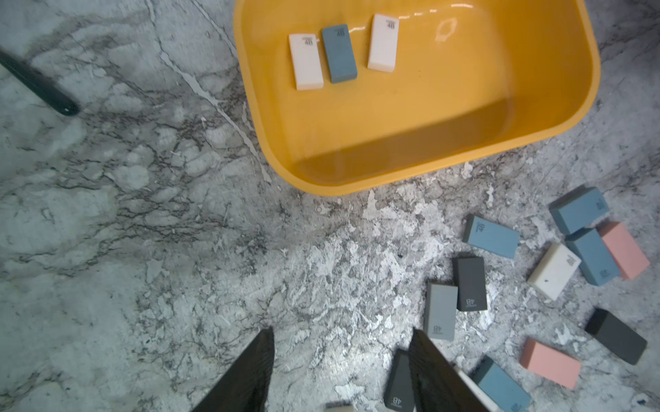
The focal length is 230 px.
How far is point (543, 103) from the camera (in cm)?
19.0
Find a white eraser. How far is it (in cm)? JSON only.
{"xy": [303, 46], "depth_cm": 20.5}
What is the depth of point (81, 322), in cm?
20.1
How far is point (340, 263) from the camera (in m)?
0.210
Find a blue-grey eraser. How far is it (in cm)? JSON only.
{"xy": [335, 35], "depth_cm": 20.7}
